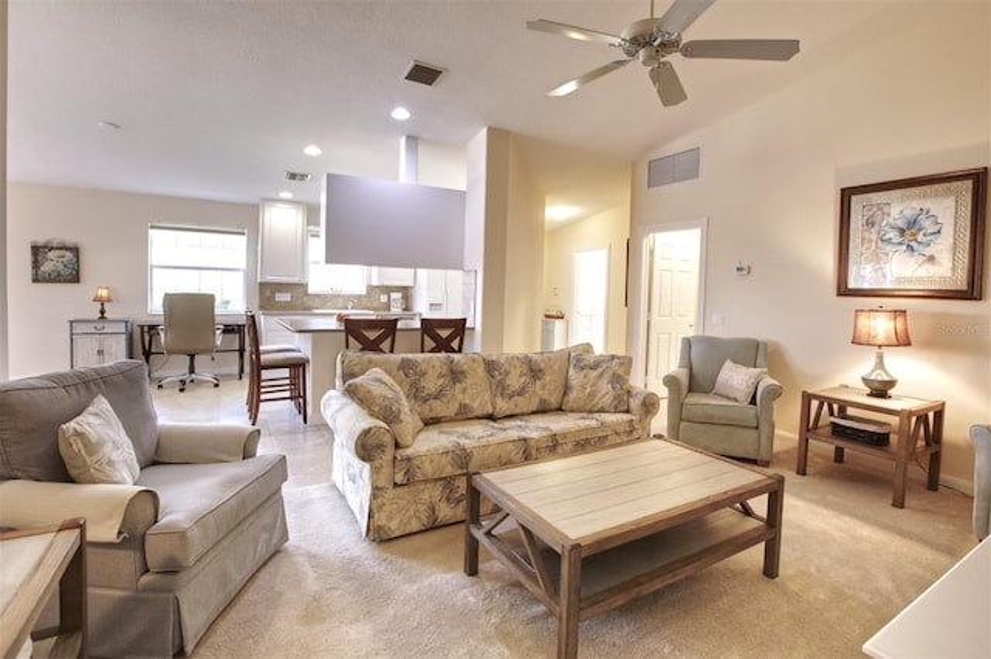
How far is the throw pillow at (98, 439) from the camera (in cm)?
165.1
